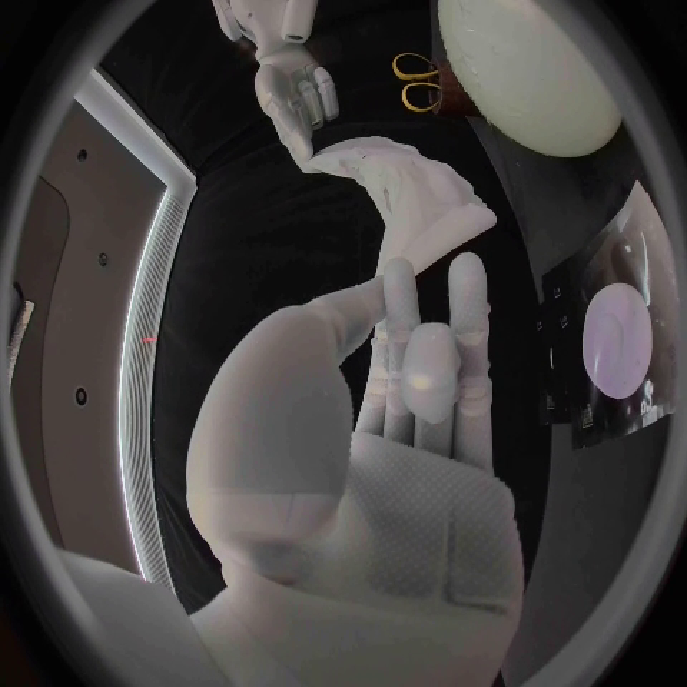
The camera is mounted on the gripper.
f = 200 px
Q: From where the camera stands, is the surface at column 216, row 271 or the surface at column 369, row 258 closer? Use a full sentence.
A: Of the surface at column 369, row 258 and the surface at column 216, row 271, the one nearer the lens is the surface at column 369, row 258.
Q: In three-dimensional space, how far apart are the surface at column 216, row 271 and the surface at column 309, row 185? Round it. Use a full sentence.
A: The actual distance between the surface at column 216, row 271 and the surface at column 309, row 185 is close to 52 cm.
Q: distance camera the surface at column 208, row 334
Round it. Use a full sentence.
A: The z-distance from the camera to the surface at column 208, row 334 is 73 cm.
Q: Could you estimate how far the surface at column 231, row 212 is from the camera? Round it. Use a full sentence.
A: The surface at column 231, row 212 sits 81 cm from the camera.
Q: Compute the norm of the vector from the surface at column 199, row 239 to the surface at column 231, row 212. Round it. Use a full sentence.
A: The distance of the surface at column 199, row 239 from the surface at column 231, row 212 is about 26 cm.
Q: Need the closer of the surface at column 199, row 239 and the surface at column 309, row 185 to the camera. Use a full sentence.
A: Of the surface at column 199, row 239 and the surface at column 309, row 185, nearest the camera position is the surface at column 309, row 185.
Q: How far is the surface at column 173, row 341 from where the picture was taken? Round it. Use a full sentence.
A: The camera is separated from the surface at column 173, row 341 by 80 cm.
